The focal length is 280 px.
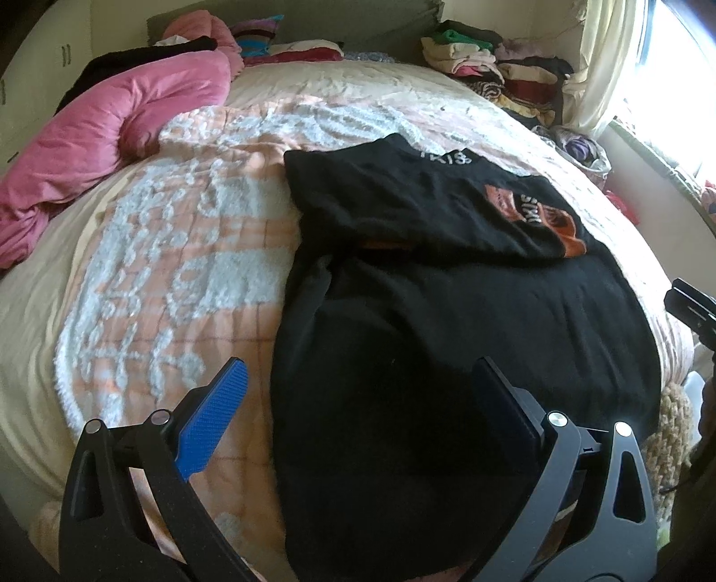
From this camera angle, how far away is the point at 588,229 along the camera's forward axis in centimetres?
31.2

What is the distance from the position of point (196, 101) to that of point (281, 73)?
0.693m

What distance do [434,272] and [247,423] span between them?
16.6cm

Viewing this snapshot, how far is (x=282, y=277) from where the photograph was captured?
204 millimetres

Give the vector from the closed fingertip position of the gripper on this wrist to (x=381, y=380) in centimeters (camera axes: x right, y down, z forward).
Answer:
(1.4, 1.9, 2.0)

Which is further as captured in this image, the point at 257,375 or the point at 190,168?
the point at 190,168

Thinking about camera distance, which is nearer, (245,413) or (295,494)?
(295,494)

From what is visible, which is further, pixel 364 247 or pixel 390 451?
pixel 364 247

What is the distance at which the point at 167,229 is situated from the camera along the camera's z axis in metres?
0.228

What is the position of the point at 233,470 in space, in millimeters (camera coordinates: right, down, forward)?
(-72, 107, 121)

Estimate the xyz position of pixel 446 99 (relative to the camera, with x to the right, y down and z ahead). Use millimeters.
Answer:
(302, -628, 743)

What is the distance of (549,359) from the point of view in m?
0.165

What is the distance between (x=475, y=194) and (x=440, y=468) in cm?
26.5

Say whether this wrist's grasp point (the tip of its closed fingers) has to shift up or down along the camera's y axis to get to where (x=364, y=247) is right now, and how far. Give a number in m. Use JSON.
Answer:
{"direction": "up", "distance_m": 0.063}

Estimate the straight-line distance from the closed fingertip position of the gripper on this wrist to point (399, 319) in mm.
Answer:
47

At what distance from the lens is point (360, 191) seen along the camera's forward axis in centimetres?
24.3

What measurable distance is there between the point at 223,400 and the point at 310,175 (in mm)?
228

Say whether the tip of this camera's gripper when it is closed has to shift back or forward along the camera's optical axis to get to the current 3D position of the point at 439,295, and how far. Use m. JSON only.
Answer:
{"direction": "forward", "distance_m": 0.057}

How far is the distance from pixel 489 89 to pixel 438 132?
4.205 feet

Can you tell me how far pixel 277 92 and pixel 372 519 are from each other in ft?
2.918

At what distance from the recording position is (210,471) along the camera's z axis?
119 mm

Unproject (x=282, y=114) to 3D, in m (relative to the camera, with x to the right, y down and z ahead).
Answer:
(-0.145, -0.332, 0.450)

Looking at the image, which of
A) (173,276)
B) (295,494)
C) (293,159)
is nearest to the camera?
(295,494)

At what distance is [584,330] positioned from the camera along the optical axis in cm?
18.8

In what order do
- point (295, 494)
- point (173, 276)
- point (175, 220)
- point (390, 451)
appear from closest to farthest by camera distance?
point (295, 494) → point (390, 451) → point (173, 276) → point (175, 220)

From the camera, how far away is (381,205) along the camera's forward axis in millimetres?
231

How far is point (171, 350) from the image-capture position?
151 mm
